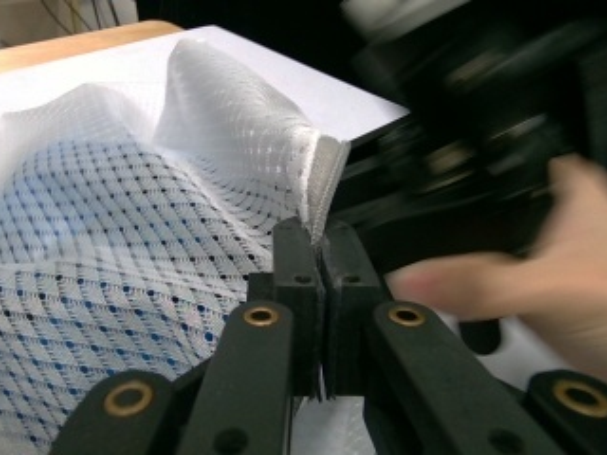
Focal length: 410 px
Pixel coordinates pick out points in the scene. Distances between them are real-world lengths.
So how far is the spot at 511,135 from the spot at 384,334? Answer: 8.7 centimeters
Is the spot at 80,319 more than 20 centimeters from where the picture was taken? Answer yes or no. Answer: No
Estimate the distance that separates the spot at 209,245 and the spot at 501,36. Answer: 10.4 centimeters
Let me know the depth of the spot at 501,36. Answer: 11.3 centimeters
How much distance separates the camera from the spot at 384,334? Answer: 6.7 centimeters
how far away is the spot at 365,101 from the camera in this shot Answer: 43.0 centimeters
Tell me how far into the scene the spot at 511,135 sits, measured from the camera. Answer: 12.6 centimeters
